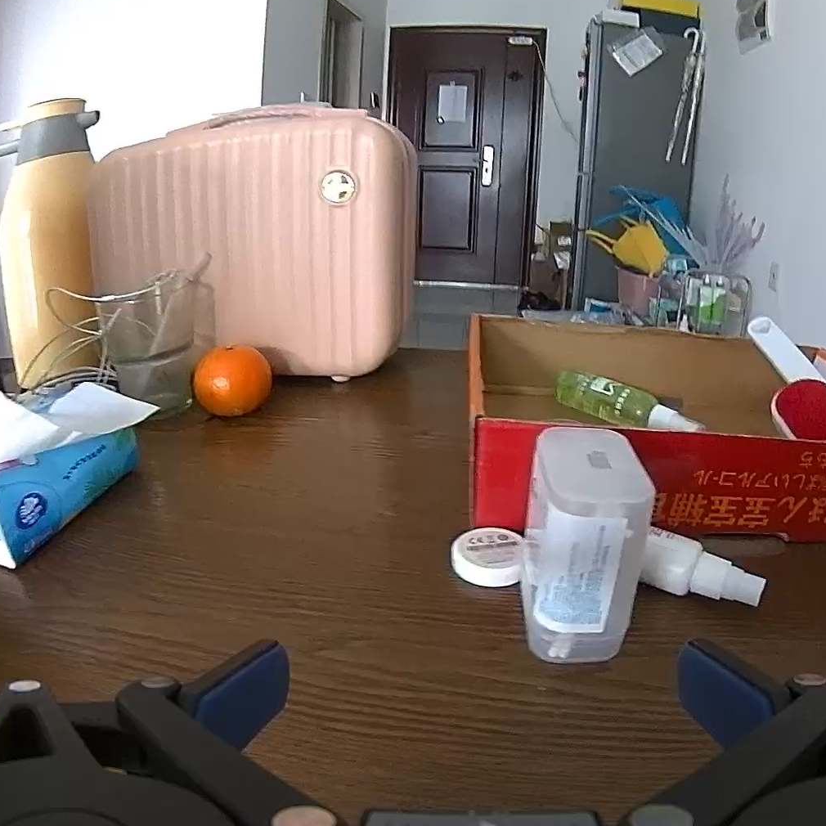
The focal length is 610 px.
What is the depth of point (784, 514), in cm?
33.2
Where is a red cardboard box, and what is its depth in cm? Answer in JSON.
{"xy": [731, 478], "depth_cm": 31.7}
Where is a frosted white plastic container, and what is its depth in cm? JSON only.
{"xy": [590, 490], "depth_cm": 22.8}
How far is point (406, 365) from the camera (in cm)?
58.4
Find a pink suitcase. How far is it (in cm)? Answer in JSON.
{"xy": [299, 198], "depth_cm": 44.1}
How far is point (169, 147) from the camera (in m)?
0.415
